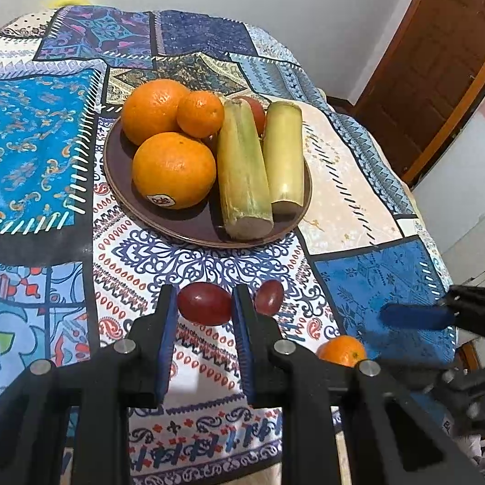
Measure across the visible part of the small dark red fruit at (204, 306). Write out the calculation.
Physical span ≈ 2.0 cm
Opposite edges: (204, 282), (204, 325)
Span in pixels = 325 - 282 = 43 px
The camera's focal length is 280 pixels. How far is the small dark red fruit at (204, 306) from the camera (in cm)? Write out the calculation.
Distance = focal length · physical span / span in pixels = 280 · 2.0 / 43 = 13.0 cm
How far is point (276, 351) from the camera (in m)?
0.076
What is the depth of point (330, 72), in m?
1.687
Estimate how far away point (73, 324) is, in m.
0.149
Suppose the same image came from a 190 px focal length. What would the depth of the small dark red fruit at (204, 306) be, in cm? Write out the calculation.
Distance = focal length · physical span / span in pixels = 190 · 2.0 / 43 = 8.8 cm
